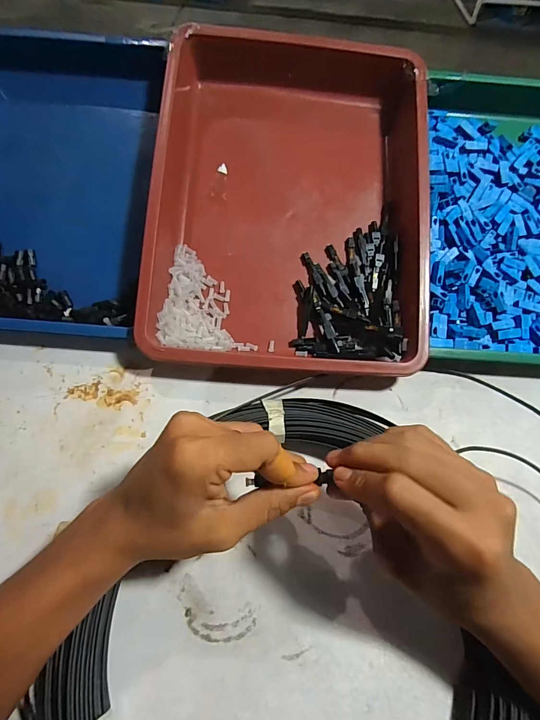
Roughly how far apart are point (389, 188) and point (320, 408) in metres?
0.262

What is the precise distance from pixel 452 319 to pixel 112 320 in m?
0.342

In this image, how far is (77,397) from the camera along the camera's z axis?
345 millimetres

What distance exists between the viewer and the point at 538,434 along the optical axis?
1.166 ft

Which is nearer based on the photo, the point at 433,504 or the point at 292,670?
the point at 433,504

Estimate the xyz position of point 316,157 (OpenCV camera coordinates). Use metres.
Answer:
(0.053, -0.227, 0.427)

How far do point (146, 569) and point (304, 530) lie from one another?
120mm

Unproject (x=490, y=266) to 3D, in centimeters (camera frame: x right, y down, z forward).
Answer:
(22.8, -9.7, 39.3)

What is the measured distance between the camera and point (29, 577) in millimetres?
215

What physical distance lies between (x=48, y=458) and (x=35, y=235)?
23.4 cm

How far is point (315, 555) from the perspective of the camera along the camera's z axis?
0.290m

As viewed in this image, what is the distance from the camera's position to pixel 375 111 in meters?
0.440

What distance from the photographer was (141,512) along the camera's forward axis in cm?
20.7

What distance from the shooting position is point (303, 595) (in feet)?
0.901

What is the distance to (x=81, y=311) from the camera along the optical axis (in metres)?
0.375

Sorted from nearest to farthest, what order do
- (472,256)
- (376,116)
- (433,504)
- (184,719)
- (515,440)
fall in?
1. (433,504)
2. (184,719)
3. (515,440)
4. (472,256)
5. (376,116)

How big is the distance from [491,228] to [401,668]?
408 millimetres

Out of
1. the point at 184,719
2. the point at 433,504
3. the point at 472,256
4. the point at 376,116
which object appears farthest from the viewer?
the point at 376,116

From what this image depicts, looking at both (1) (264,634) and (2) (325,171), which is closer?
(1) (264,634)

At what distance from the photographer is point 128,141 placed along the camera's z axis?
1.373 ft

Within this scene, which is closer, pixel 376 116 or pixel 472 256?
pixel 472 256

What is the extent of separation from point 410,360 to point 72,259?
1.160ft

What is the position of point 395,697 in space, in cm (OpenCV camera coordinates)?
(8.1, 21.8, 24.6)
